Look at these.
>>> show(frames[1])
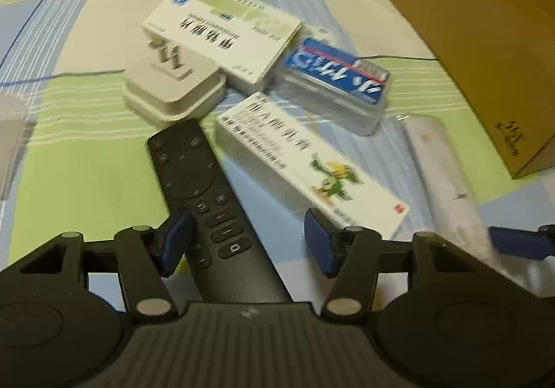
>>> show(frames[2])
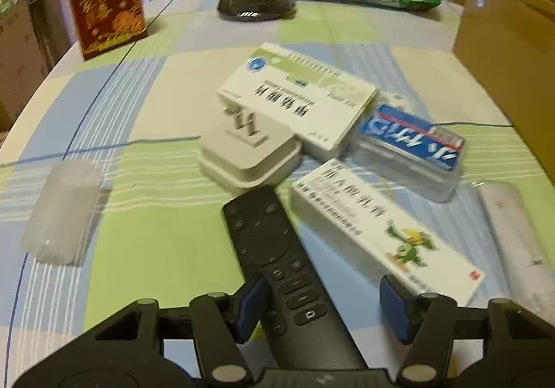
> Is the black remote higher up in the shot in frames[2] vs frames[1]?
no
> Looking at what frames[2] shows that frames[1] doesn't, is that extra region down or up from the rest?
up
